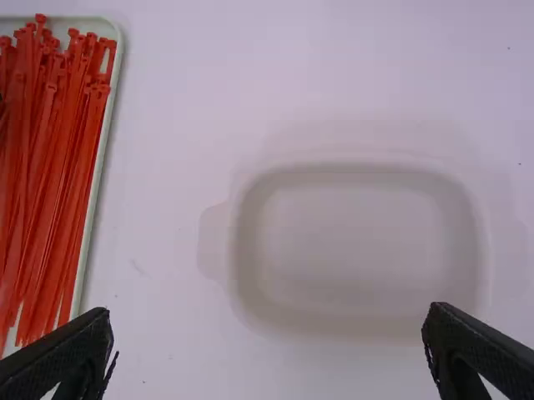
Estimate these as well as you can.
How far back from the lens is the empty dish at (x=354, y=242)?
28.3 centimetres

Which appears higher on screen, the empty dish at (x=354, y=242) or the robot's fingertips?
the empty dish at (x=354, y=242)

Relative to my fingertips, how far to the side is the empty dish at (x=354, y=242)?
right by 7.3 centimetres

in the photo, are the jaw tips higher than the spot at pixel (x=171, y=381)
yes

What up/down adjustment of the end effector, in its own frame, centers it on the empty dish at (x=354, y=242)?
down by 8.0 centimetres

